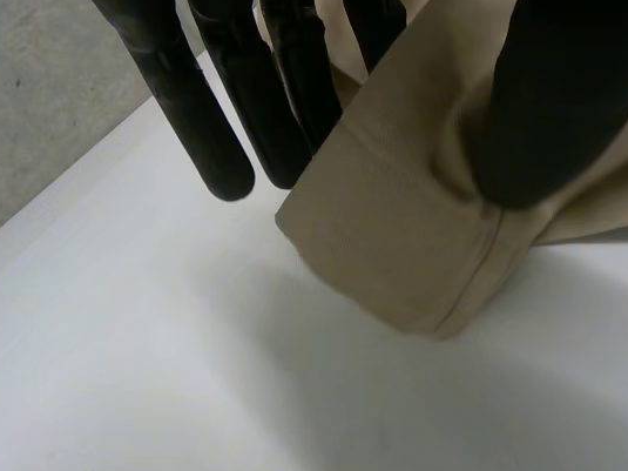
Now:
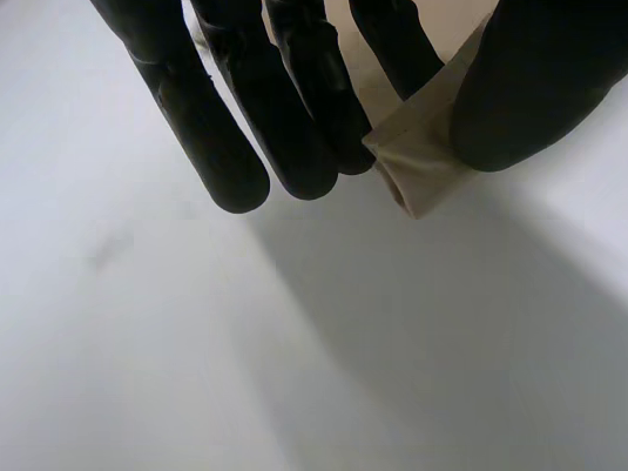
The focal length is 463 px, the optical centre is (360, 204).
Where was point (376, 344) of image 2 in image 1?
out of view
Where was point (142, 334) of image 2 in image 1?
out of view
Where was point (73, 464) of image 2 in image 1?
out of view
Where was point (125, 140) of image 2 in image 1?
[175, 361]
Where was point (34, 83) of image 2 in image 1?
[35, 311]
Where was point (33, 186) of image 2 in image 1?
[33, 464]
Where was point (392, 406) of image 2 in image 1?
out of view
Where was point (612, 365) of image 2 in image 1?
out of view
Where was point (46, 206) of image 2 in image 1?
out of view
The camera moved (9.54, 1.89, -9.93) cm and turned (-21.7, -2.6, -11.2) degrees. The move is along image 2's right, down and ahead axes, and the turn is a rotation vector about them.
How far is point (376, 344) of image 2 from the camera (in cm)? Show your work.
In image 1: out of view, so can't triangulate
Depth: about 25.8 cm
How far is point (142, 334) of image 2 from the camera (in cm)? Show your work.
In image 1: out of view, so can't triangulate
Depth: about 30.3 cm
